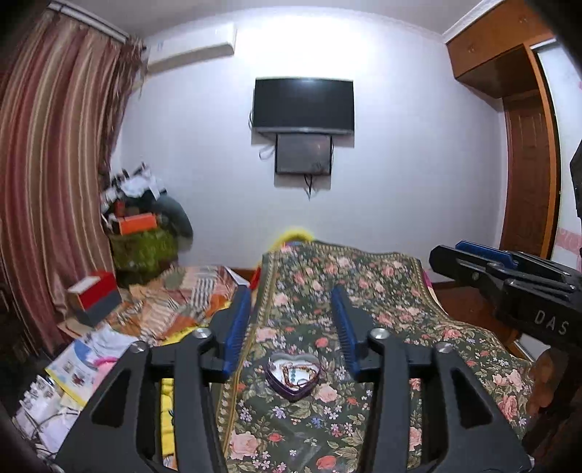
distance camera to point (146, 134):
60.8 inches
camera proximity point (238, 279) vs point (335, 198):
point (238, 279)
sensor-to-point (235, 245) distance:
69.3 inches
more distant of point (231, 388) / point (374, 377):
point (231, 388)
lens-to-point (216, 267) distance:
45.2 inches
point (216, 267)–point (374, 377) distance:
46.1 inches
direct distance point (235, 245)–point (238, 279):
26.9 inches
